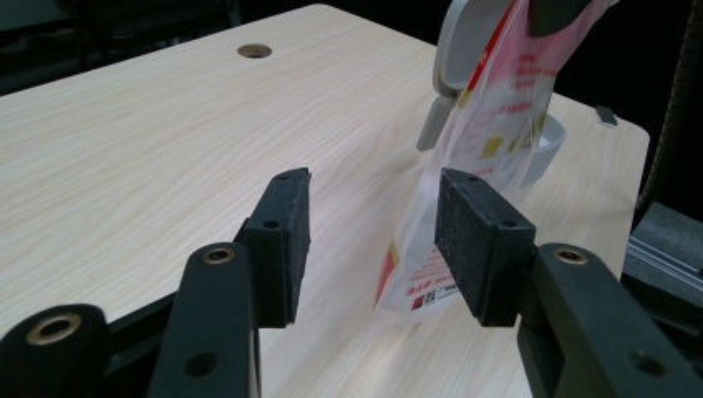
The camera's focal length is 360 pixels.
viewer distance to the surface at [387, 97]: 476 millimeters
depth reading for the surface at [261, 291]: 82 millimeters
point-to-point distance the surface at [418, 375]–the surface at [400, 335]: 28 millimeters
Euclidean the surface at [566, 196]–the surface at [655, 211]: 1295 millimeters
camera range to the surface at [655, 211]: 1312 millimeters
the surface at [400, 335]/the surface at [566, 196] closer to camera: The surface at [400, 335]
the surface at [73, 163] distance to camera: 327 millimeters
